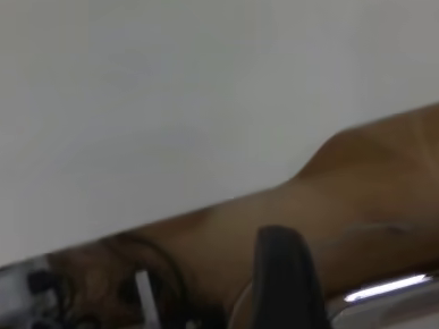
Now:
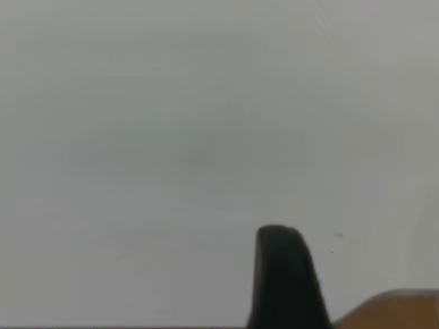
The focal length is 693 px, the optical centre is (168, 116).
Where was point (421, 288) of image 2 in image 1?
[369, 119]
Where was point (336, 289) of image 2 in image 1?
[292, 144]
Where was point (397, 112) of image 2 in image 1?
out of view
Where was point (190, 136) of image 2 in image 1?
[116, 33]
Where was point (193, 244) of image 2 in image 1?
[149, 141]
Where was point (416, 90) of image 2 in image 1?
out of view
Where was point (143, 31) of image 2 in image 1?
out of view
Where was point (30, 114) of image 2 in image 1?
out of view
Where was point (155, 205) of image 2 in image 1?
[103, 114]
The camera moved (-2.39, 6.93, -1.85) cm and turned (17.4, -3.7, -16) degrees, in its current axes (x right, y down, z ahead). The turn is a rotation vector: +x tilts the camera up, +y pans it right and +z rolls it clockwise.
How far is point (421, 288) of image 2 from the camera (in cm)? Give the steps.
Match in image 1: (369, 119)
Lens distortion: small
With the camera's turn undone = (369, 119) rotated by (-17.4, 3.7, 16) degrees = (392, 405)
Disparity in y = 405 - 288 = 117 px
Pixels from centre = 405 - 116 = 289 px
Depth = (focal length * move down - pixels from centre * move ahead) / disparity = (693 * 6.93 - 289 * (-1.85)) / 117 = (4802.49 - (-534.65)) / 117 = 5337.14 / 117 = 45.6 cm
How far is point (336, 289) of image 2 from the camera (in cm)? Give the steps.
Match in image 1: (292, 144)
Lens distortion: small
With the camera's turn undone = (292, 144) rotated by (-17.4, 3.7, 16) degrees = (304, 407)
Disparity in y = 407 - 289 = 118 px
Pixels from centre = 407 - 116 = 291 px
Depth = (focal length * move down - pixels from centre * move ahead) / disparity = (693 * 6.93 - 291 * (-1.85)) / 118 = (4802.49 - (-538.35)) / 118 = 5340.84 / 118 = 45.3 cm
